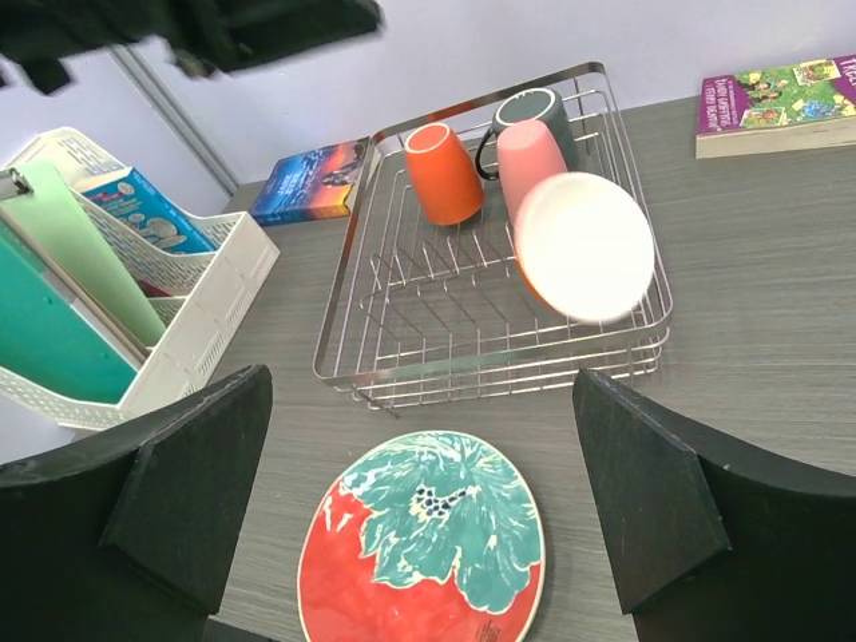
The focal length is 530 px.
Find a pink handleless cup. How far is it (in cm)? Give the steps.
Pixel: (530, 159)
Opposite edges: (500, 177), (564, 160)
Span in pixels = sqrt((564 - 500)^2 + (177 - 160)^2) = 66 px
Real span ≈ 6.6 cm
Depth = focal length * real span / span in pixels = 530 * 6.6 / 66 = 53.0 cm
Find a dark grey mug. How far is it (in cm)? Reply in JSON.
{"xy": [539, 103], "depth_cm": 59.2}
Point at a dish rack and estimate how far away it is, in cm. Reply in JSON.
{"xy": [435, 320], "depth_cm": 60.9}
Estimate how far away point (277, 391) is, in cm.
63.6
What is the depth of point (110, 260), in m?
0.601
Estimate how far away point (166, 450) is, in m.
0.092
